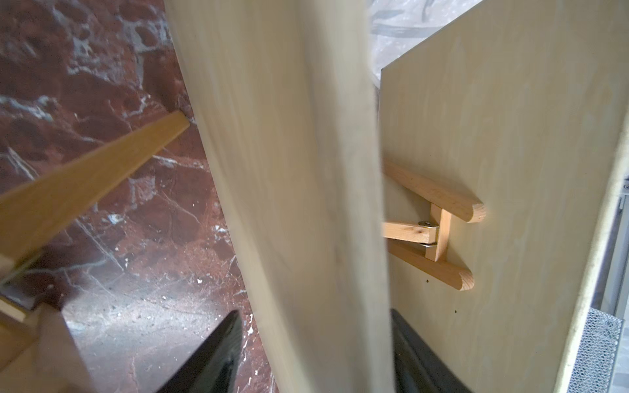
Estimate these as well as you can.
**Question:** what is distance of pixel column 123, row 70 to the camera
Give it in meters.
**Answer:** 0.229 meters

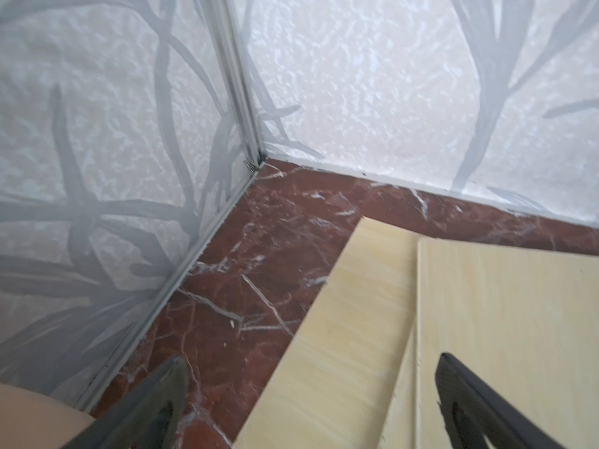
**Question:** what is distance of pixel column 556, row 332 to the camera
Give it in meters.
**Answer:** 0.227 meters

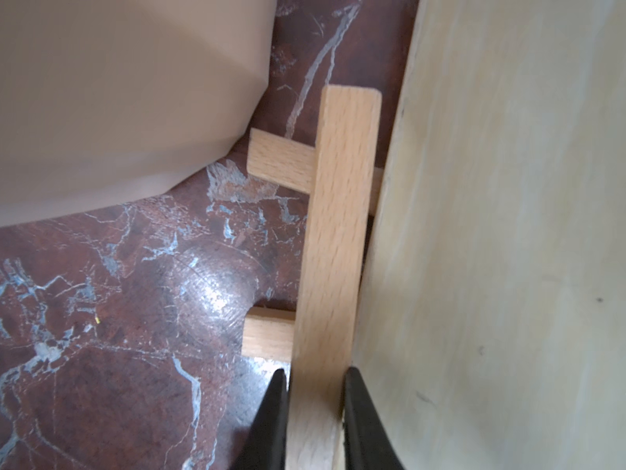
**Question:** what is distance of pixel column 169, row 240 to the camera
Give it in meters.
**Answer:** 0.136 meters

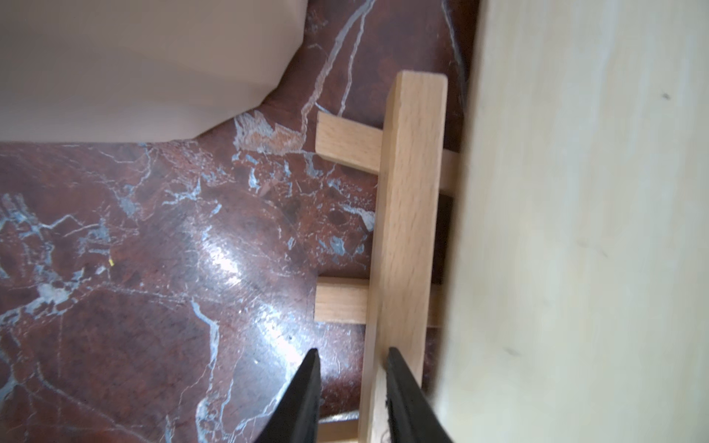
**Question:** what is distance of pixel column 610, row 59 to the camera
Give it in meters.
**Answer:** 0.101 meters

